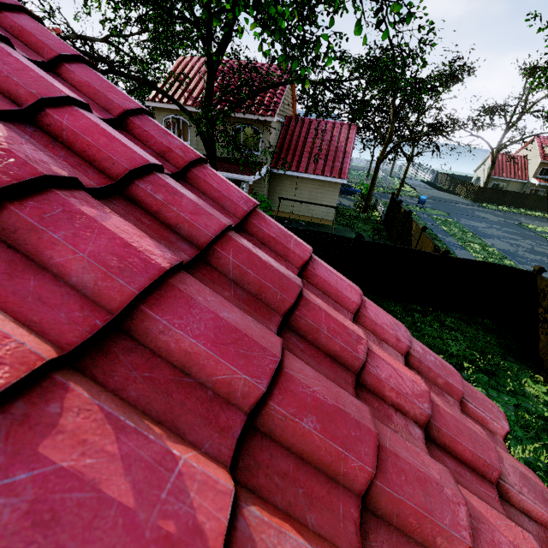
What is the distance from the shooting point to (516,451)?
5.91 metres

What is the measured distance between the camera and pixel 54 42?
1691 mm

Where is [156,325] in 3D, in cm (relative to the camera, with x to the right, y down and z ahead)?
(-37, 16, 86)

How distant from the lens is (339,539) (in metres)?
0.79

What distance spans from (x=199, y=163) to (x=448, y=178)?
61.5 metres

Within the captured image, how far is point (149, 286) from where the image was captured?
90 centimetres

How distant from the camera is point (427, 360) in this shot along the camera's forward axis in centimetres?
203

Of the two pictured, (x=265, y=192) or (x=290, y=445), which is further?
(x=265, y=192)

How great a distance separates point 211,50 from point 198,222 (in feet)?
20.0

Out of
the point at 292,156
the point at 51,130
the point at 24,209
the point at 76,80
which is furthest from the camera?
the point at 292,156

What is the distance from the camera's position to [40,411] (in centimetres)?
54

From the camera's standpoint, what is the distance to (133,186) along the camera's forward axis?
1.29m

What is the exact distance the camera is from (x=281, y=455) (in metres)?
0.88

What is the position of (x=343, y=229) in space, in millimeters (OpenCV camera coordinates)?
(4859, -3070, 19078)

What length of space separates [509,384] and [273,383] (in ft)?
32.7

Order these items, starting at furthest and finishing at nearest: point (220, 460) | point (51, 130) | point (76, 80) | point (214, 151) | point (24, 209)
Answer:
1. point (214, 151)
2. point (76, 80)
3. point (51, 130)
4. point (24, 209)
5. point (220, 460)

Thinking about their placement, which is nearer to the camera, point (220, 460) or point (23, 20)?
point (220, 460)

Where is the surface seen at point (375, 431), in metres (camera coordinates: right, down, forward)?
(0.39, 0.60, 1.04)

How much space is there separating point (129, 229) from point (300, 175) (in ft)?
61.7

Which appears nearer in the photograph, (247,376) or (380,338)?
(247,376)

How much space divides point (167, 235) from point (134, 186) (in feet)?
0.97

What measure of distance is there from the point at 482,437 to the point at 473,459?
0.59 ft

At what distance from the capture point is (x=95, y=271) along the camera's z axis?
0.83 meters
